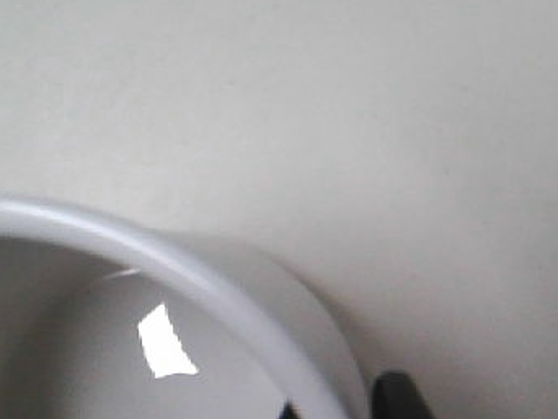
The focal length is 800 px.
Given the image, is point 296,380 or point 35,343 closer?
point 296,380

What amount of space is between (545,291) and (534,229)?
14 millimetres

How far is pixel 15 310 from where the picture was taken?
0.157 m

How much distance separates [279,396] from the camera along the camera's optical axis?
17.8 cm

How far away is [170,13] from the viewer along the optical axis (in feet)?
0.632

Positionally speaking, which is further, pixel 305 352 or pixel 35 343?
pixel 35 343

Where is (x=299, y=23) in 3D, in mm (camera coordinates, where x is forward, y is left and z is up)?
(189, -5, 43)

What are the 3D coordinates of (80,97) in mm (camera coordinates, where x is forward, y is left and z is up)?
(193, 46, 26)

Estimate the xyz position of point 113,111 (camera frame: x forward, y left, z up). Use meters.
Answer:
(0.192, 0.038, 0.023)

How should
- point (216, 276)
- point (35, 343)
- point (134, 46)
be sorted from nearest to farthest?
point (216, 276)
point (35, 343)
point (134, 46)

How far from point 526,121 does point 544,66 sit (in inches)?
0.53

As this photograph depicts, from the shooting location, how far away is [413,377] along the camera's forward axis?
17.7cm

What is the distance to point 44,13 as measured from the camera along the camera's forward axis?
19.6cm

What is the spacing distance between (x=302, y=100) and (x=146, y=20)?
42 mm

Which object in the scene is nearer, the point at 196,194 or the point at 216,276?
the point at 216,276

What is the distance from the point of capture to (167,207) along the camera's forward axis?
188mm

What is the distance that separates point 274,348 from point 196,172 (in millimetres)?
106

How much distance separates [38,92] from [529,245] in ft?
0.390

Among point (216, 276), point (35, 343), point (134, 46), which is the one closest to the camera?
point (216, 276)

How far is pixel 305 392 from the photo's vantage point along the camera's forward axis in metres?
0.089

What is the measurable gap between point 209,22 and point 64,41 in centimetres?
3.4

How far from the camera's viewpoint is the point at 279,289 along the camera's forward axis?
0.580 ft

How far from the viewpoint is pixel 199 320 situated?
0.592ft
